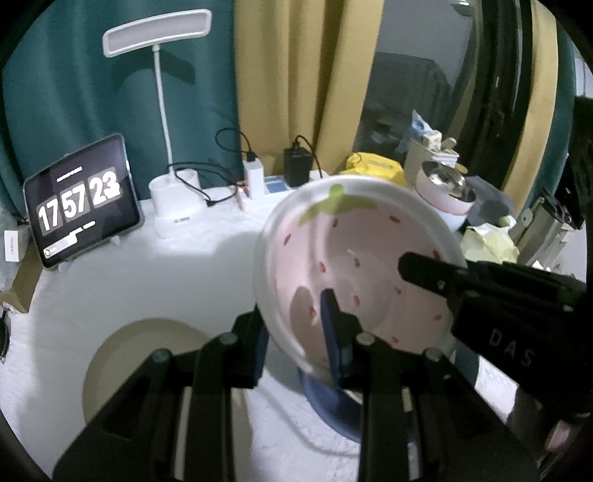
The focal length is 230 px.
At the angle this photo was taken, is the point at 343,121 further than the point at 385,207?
Yes

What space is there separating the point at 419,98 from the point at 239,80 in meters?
0.871

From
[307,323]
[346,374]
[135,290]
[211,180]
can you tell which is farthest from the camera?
[211,180]

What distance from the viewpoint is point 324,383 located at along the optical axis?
0.080 m

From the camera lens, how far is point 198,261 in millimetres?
306

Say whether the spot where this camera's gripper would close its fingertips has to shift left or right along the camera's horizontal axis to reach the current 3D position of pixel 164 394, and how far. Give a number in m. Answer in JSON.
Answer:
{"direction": "left", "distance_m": 0.041}

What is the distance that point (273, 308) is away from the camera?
0.092 metres

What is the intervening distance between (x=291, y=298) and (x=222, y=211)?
302mm

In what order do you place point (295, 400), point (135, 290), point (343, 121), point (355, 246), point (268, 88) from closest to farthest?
point (355, 246), point (295, 400), point (135, 290), point (268, 88), point (343, 121)

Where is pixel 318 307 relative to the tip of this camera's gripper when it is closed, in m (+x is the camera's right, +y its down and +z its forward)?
(0.016, 0.011, 0.016)

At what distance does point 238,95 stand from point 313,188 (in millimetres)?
320

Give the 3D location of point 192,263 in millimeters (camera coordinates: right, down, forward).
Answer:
(-146, 34, 302)

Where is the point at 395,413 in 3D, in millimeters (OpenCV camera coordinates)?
(27, 46, 43)

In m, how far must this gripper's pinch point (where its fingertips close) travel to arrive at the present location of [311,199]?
0.059

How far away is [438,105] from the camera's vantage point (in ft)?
2.786

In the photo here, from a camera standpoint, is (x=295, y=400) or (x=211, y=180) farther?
(x=211, y=180)

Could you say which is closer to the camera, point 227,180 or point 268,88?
point 268,88

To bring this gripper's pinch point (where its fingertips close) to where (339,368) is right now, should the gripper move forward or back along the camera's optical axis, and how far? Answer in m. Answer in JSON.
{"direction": "back", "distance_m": 0.061}

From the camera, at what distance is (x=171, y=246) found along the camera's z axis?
32.3 cm

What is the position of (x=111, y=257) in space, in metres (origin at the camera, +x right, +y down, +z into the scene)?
(-0.307, 0.030, 0.288)

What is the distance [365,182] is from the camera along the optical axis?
138 millimetres

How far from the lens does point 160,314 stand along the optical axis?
0.237m

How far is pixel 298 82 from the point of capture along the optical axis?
33.2 cm

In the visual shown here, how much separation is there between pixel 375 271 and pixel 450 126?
134.4 cm

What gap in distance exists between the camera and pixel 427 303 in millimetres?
123

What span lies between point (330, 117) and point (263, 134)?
0.128 meters

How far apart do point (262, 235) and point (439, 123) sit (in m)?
1.362
